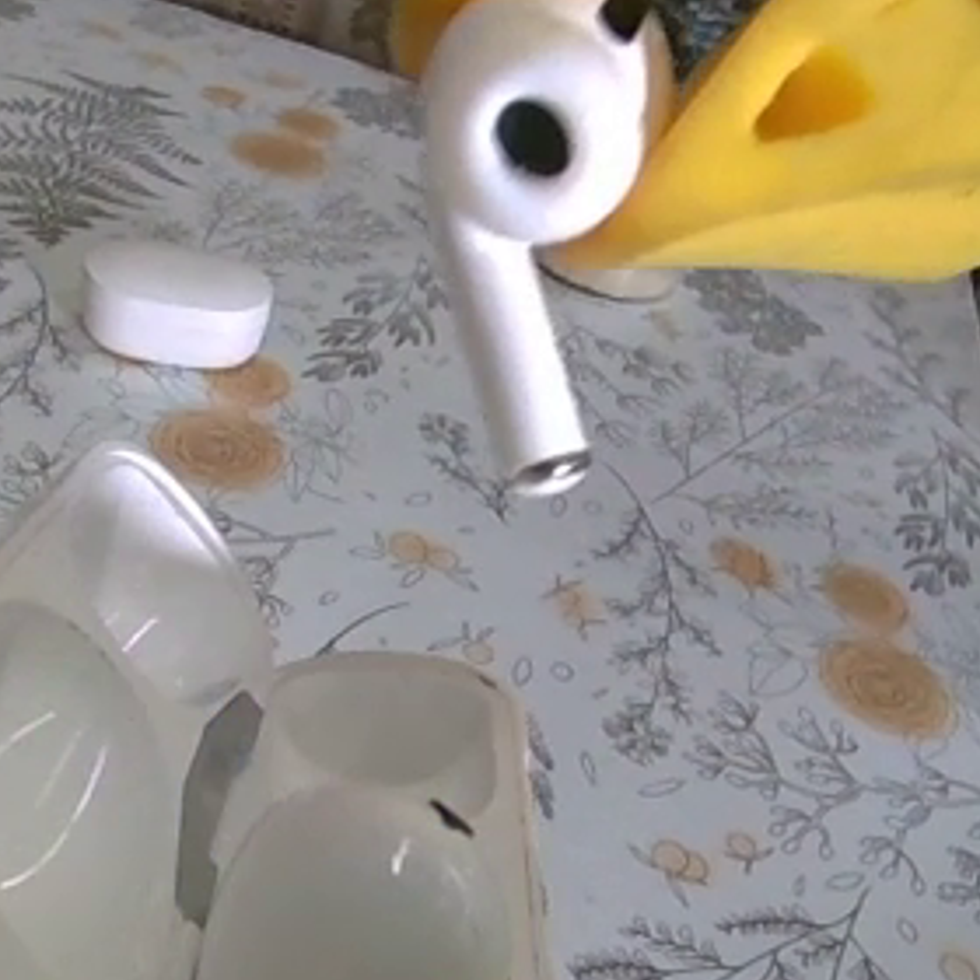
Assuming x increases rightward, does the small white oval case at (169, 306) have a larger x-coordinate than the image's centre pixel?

No

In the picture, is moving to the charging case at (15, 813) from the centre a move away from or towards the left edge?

Towards

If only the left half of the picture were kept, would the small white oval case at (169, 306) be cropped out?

No

